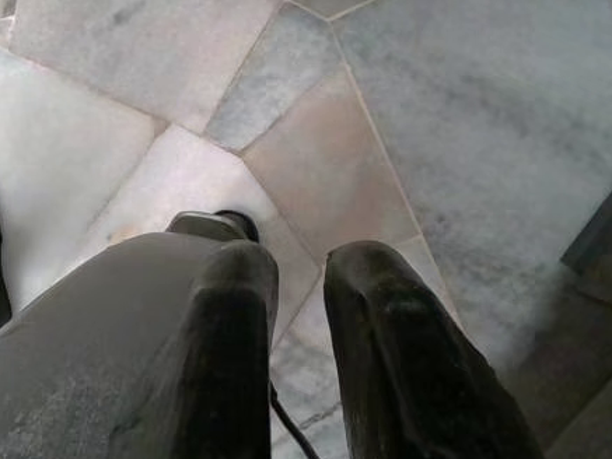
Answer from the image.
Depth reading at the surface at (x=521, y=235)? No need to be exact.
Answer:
652 mm
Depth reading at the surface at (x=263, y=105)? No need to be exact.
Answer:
616 mm
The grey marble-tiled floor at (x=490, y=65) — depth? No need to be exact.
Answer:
628 mm
